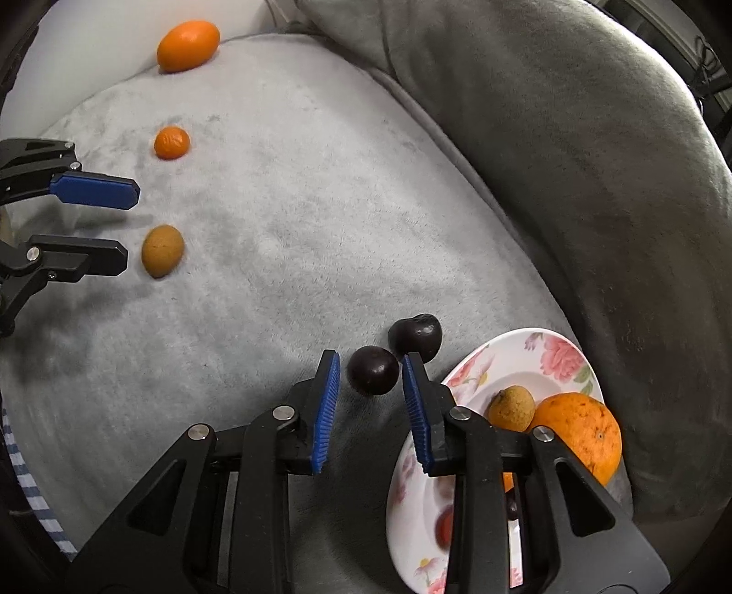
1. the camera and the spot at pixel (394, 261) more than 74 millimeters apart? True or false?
true
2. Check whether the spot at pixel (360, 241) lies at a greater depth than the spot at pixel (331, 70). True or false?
false
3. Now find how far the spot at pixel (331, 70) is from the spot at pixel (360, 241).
214 millimeters
